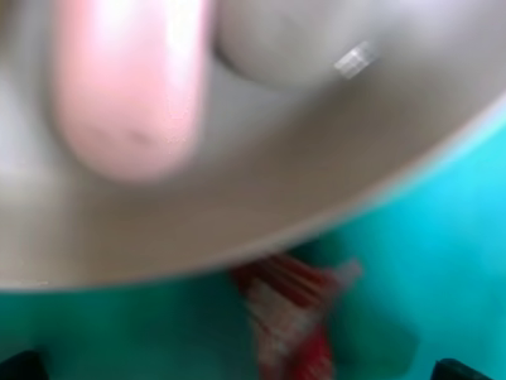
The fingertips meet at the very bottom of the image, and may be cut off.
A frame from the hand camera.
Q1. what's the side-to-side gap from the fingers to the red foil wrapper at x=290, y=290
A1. 1.0 cm right, more or less.

